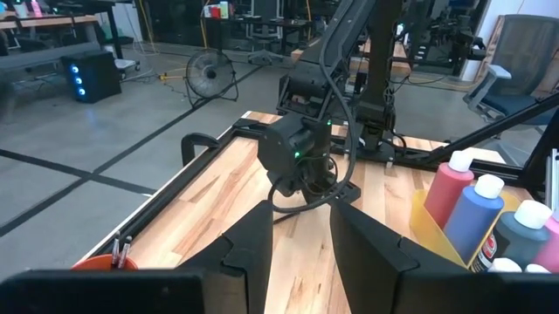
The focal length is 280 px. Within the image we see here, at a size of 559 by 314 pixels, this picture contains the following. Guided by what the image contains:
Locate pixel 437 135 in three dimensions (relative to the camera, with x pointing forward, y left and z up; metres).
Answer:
(2.765, -1.534, 0.238)

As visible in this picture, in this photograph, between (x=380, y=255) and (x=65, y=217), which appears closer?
(x=380, y=255)

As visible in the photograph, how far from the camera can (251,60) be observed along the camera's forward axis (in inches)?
195.30

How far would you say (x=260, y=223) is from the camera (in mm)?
82

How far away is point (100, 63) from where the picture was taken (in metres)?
3.14

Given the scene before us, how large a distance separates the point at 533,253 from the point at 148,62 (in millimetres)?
5078

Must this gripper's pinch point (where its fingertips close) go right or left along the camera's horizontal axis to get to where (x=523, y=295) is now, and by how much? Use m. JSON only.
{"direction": "right", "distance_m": 0.021}

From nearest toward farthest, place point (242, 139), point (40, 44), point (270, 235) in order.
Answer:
point (270, 235), point (242, 139), point (40, 44)

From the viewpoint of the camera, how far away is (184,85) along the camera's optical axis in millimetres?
3830

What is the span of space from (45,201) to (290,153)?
207.0cm

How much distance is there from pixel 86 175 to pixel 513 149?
3.39 metres

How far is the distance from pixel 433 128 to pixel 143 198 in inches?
108.50

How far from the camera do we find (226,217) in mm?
519

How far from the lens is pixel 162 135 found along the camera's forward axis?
260.6 cm

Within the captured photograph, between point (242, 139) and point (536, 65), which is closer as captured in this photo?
point (242, 139)

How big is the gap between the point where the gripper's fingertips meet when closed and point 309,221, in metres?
0.42

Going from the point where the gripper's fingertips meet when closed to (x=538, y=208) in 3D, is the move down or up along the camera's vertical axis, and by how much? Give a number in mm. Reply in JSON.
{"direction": "down", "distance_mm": 37}

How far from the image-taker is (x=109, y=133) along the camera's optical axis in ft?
8.50

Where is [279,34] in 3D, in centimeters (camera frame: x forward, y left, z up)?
(446.2, 3.4, 198.6)

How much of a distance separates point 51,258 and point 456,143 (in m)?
1.83

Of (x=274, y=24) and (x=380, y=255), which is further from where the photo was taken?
(x=274, y=24)

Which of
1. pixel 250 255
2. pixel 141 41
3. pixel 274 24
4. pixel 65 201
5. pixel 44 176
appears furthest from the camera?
pixel 141 41

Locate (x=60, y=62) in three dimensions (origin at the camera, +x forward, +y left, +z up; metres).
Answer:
(2.995, 2.363, 1.045)

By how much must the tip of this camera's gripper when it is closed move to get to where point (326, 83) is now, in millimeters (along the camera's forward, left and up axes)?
(267, -50, 121)

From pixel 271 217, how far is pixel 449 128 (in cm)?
334.2

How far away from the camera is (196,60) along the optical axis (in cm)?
316.7

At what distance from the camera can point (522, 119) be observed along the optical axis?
1.914 feet
